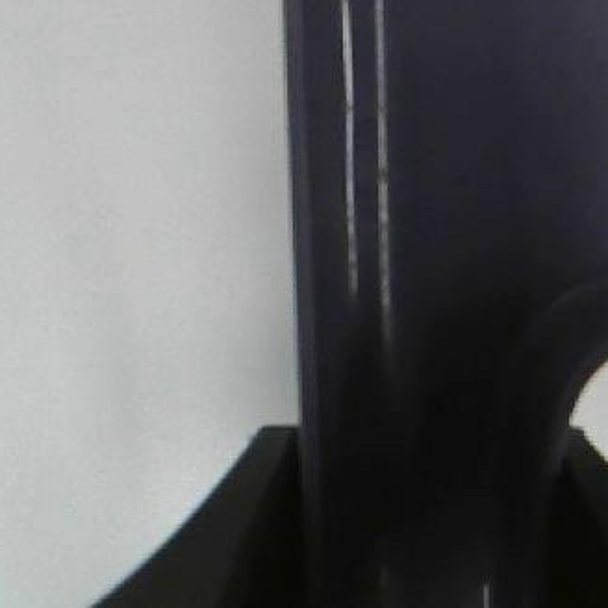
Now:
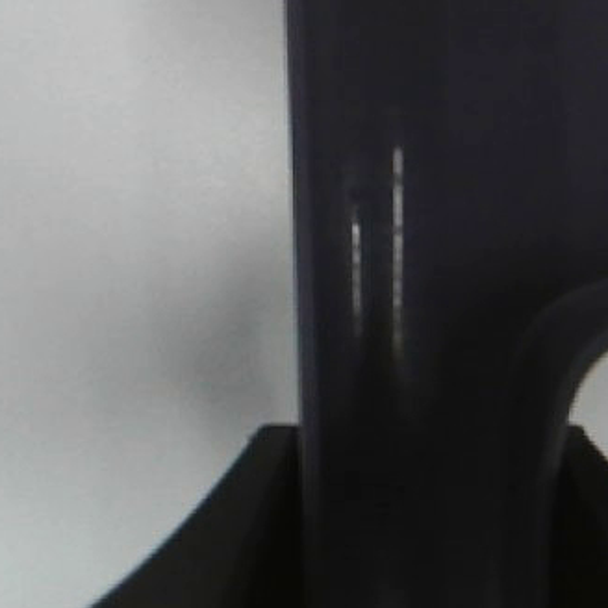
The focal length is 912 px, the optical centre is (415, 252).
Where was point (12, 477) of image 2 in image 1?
[110, 425]
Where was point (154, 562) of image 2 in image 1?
on the gripper
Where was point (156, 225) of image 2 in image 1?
[210, 265]
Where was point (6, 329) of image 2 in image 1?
[114, 328]
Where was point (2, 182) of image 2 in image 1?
[120, 238]
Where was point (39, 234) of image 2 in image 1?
[139, 269]
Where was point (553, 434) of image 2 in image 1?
on the gripper
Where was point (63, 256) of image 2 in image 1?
[153, 283]
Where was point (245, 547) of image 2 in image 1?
on the gripper
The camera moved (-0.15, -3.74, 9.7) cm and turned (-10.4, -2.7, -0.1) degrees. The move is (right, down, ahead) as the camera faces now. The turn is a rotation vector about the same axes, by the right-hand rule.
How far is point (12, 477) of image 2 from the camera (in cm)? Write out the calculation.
In image 1: (110, 425)
Lens distortion: small
With the camera's turn undone = (110, 425) rotated by (10.4, 2.7, 0.1) degrees = (162, 256)
Shift in y = 256 - 477 = -221 px
Pixels from centre = 256 - 252 = 4 px
Depth = (focal length * move down - pixels from centre * move ahead) / shift = (912 * (-3.74) - 4 * 9.7) / (-221) = (-3410.88 - 38.8) / (-221) = -3449.68 / (-221) = 15.6 cm
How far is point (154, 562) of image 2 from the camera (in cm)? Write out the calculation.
In image 1: it moves with the camera, so can't triangulate
Depth ~ 8.4 cm
